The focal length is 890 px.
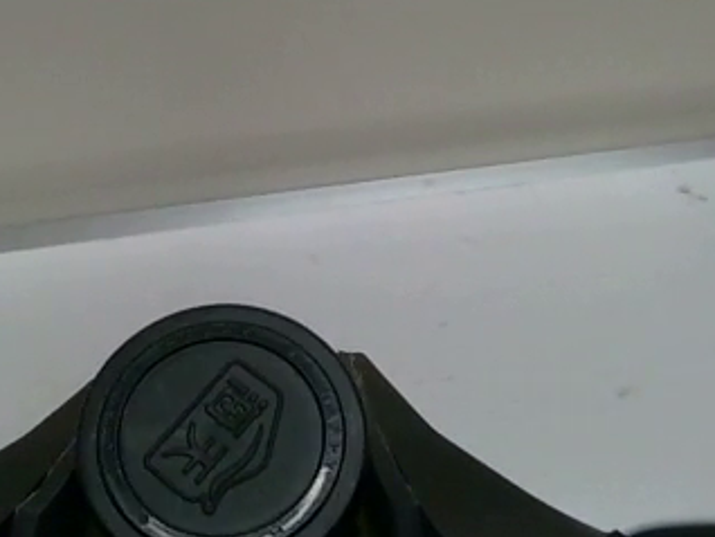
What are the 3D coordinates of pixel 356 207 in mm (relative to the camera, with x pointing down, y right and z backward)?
(-36, -2, -527)

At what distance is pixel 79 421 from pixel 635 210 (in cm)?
46.8

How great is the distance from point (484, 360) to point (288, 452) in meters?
0.38

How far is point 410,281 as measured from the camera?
1.636ft

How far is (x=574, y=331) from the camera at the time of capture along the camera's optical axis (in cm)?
48.3

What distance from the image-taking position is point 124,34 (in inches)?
16.62

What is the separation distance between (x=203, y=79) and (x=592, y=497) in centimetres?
28.4

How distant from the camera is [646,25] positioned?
1.570 ft

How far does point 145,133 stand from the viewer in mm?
484

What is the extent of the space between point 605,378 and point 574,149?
0.15 metres

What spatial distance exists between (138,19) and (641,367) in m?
0.31

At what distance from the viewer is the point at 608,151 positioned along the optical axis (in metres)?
0.55

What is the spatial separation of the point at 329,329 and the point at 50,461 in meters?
0.39

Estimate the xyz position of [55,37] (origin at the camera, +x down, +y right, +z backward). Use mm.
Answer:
(-113, -147, -416)

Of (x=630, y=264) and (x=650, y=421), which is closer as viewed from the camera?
(x=650, y=421)

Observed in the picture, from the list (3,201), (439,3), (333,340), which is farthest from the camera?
(3,201)

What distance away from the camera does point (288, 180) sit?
53.8cm

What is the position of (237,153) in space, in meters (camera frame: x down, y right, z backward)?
(-0.067, -0.071, -0.511)

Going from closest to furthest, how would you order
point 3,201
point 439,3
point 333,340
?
point 439,3, point 333,340, point 3,201

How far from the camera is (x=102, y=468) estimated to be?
0.10m

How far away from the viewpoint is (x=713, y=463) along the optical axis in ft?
1.46

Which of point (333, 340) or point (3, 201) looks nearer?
point (333, 340)
